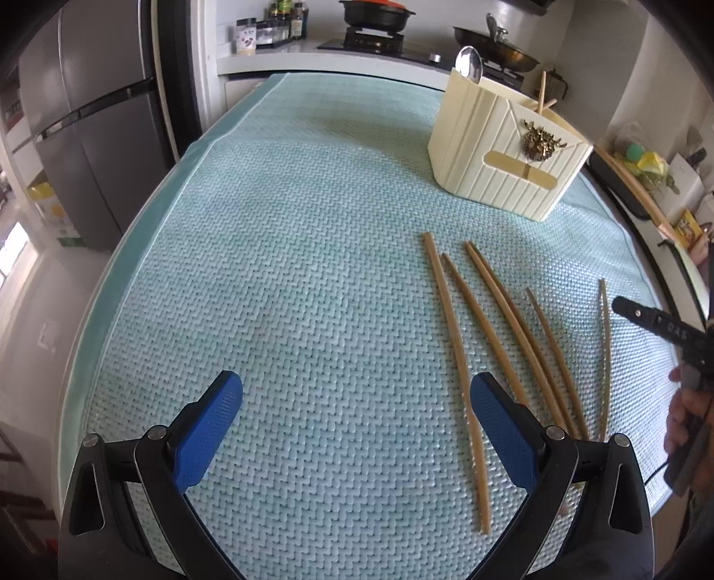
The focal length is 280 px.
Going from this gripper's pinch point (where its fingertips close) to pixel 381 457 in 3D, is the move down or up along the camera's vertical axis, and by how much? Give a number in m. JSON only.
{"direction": "down", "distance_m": 0.055}

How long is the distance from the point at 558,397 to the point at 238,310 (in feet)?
0.793

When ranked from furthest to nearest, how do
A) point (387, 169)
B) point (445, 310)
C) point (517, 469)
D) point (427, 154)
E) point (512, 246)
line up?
point (427, 154), point (387, 169), point (512, 246), point (445, 310), point (517, 469)

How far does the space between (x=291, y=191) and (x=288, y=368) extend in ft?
0.547

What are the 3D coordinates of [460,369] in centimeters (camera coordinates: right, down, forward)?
(6.7, 4.7, 16.3)

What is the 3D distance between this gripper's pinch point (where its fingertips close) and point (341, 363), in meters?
0.033

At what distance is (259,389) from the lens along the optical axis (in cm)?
14.6

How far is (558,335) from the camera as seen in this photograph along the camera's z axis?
0.188 m

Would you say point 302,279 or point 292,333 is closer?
point 292,333

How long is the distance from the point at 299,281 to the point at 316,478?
0.418 feet

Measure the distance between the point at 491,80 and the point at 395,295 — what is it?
1.013 ft

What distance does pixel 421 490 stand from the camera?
0.123 meters

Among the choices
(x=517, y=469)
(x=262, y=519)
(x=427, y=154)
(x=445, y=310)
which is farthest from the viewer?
(x=427, y=154)

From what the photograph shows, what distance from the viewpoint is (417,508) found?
117 millimetres

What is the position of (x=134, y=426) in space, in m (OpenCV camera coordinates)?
(-0.136, 0.081, 0.115)

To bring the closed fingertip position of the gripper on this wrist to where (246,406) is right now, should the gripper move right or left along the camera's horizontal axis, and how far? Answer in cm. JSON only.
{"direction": "left", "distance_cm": 6.2}

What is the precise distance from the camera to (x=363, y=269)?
0.662ft

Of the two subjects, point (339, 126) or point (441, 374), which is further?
point (339, 126)

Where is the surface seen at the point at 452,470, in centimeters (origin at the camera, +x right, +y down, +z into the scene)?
(5.7, 10.3, 13.1)

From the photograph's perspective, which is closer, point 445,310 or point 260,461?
point 260,461

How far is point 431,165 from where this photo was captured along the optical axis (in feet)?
0.961

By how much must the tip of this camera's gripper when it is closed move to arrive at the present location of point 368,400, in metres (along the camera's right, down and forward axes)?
(0.008, 0.026, 0.021)

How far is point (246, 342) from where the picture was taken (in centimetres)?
16.0

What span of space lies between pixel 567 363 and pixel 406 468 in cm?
15.8

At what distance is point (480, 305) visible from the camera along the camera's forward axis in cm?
19.7

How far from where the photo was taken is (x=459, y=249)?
0.749 ft

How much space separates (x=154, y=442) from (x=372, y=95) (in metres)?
0.587
